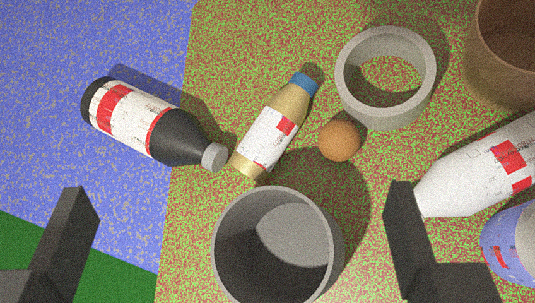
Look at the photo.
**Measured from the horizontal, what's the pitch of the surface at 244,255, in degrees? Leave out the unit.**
89

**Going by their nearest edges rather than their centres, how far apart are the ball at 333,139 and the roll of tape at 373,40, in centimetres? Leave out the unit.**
0.8

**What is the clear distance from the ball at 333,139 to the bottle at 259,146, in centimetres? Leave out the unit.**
2.2

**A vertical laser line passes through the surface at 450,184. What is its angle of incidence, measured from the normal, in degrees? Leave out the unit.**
25

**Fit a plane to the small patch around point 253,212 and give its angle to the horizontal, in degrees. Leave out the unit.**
89

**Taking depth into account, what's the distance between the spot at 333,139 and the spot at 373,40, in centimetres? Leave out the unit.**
10.9

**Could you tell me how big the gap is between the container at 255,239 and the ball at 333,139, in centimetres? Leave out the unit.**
4.6

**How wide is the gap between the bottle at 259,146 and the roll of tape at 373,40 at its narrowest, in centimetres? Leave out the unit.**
2.0

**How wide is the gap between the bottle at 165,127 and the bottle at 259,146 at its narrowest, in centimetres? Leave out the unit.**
0.6

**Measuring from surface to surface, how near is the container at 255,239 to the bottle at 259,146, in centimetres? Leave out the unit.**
2.1

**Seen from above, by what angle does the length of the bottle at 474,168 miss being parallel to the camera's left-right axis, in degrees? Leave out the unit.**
25

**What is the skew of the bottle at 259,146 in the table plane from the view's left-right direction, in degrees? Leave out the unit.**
55

